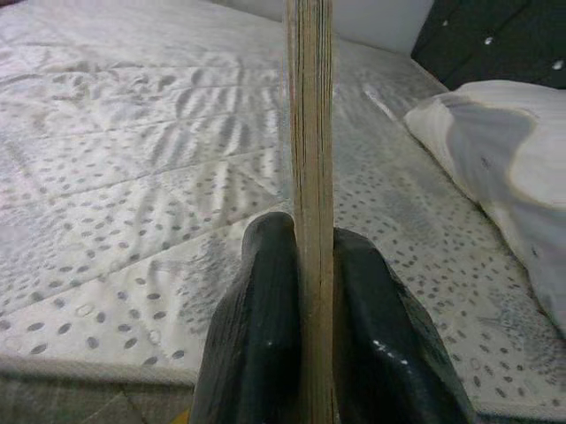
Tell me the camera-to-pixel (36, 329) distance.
around 23.0 cm

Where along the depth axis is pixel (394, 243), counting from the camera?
around 40.4 cm

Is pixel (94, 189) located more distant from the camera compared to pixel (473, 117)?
no

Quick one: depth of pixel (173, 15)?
around 96.9 cm

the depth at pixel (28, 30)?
around 62.0 cm

